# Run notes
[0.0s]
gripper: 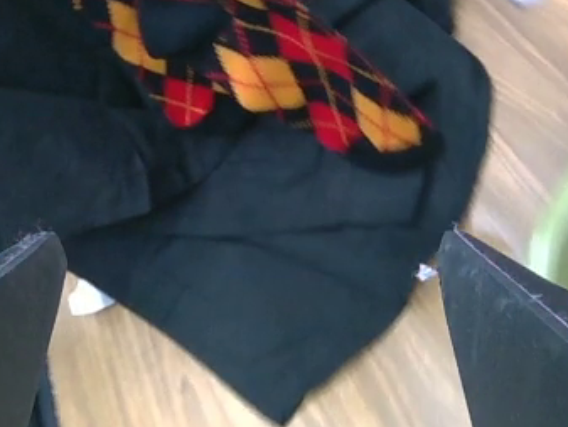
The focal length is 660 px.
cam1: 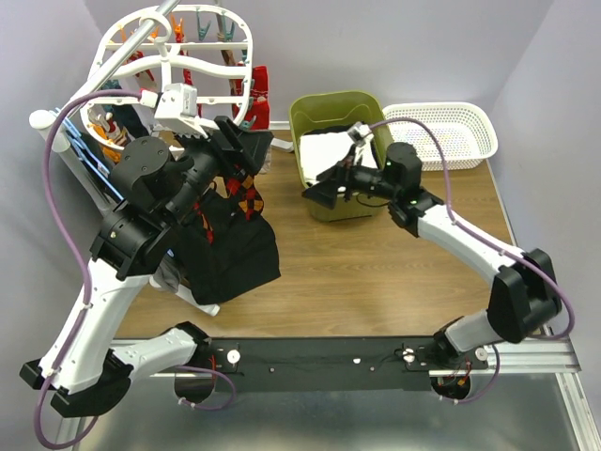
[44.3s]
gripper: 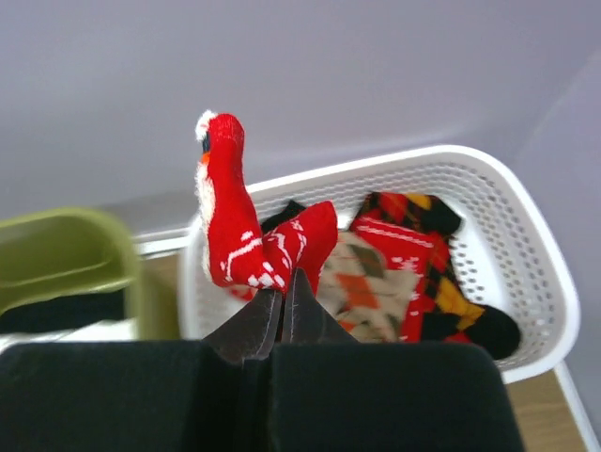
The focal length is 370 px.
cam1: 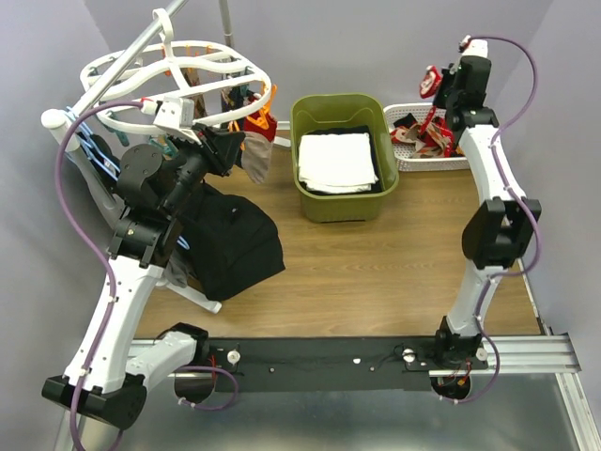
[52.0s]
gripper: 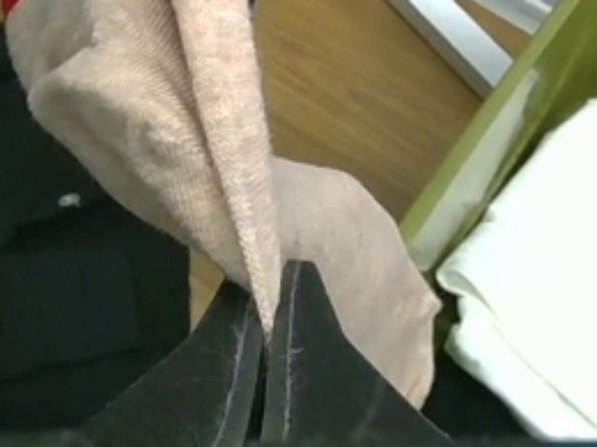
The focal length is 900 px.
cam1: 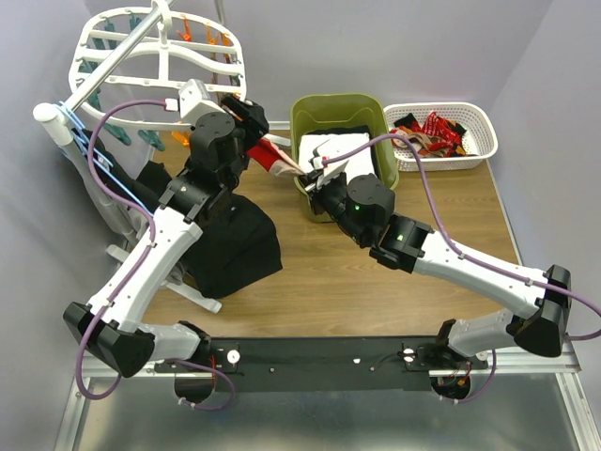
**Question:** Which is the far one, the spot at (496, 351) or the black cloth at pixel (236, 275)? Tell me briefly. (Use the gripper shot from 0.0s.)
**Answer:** Probably the black cloth at pixel (236, 275).

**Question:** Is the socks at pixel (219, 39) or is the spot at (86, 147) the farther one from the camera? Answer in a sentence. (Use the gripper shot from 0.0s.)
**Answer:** The spot at (86, 147) lies farther out.

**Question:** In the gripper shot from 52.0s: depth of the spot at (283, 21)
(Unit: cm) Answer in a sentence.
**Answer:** I'd say 64.4 cm.

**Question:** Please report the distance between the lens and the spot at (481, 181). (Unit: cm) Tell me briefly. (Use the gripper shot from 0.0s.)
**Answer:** About 42.6 cm from the camera.

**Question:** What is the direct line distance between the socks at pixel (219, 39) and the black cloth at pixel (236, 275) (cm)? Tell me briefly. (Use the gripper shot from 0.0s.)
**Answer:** Looks like 21.2 cm.

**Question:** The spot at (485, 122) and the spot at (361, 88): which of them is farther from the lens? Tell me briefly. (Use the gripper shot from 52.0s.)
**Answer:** Farther: the spot at (361, 88)

